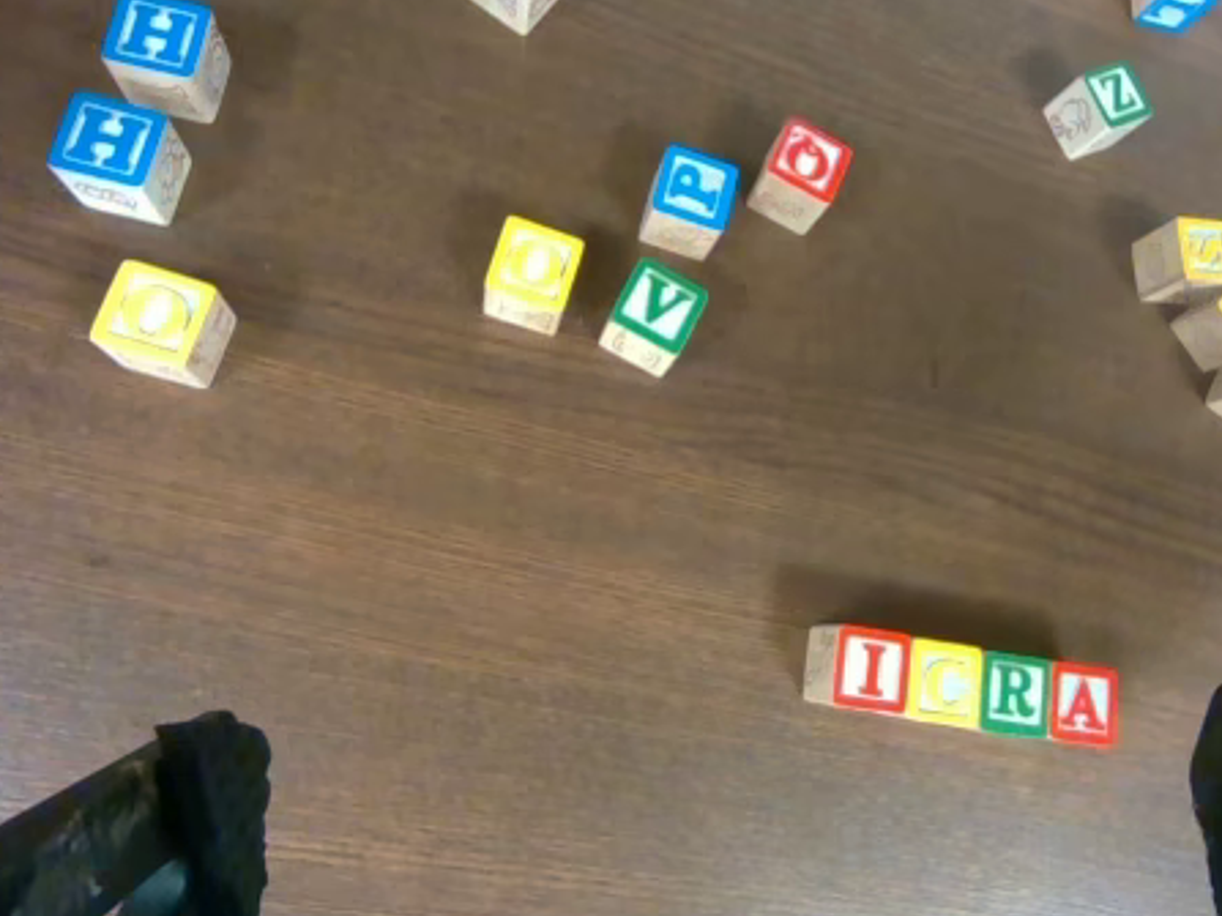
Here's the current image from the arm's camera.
<question>Does a 1 cm opening suffice to grasp the yellow cube located at (x=534, y=263) across its width? Answer yes or no.</question>
<answer>No.</answer>
<question>Before the grasp: does the red-faced cube located at (x=807, y=159) fit within a 7.8 cm grip aperture? Answer yes or no.</question>
<answer>Yes.</answer>
